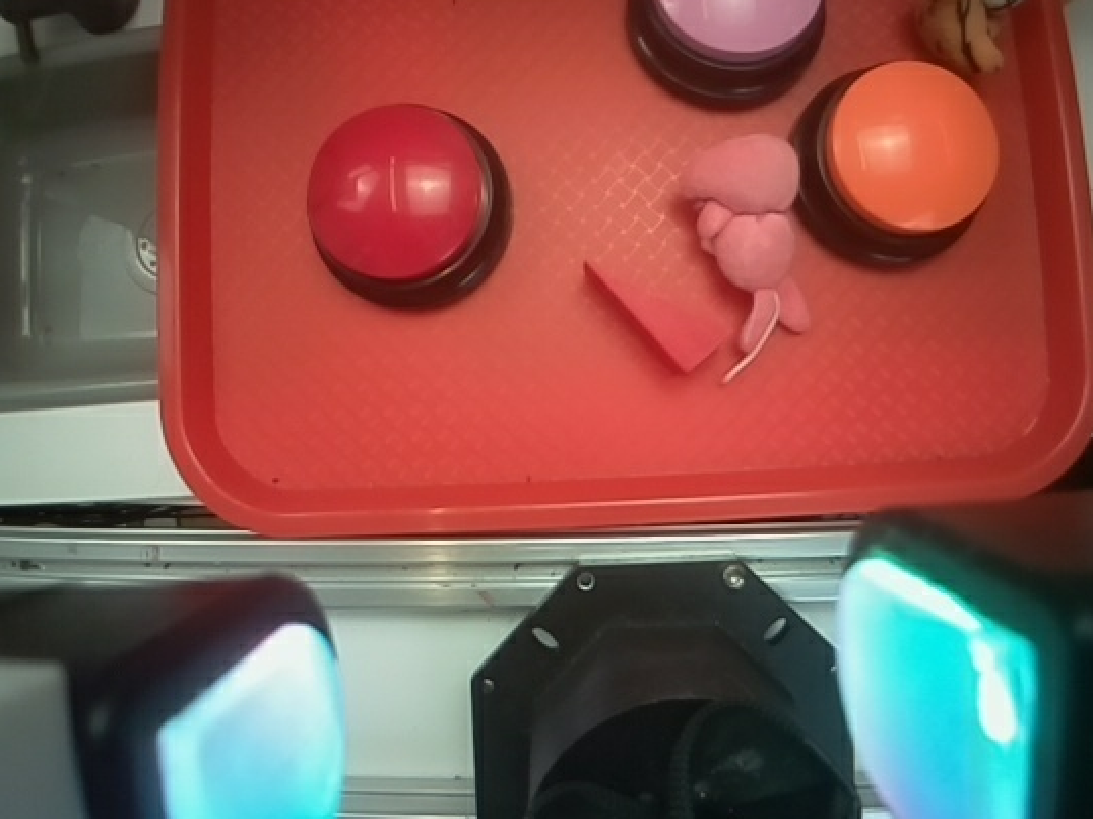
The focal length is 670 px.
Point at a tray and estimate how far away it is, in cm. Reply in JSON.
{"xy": [226, 429], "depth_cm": 29.2}
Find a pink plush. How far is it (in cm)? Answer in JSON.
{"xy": [748, 230], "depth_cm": 27.1}
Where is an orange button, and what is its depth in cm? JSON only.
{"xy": [911, 149], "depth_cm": 26.2}
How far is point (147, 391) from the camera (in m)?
0.294
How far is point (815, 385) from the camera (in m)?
0.298
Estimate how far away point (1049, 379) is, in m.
0.297
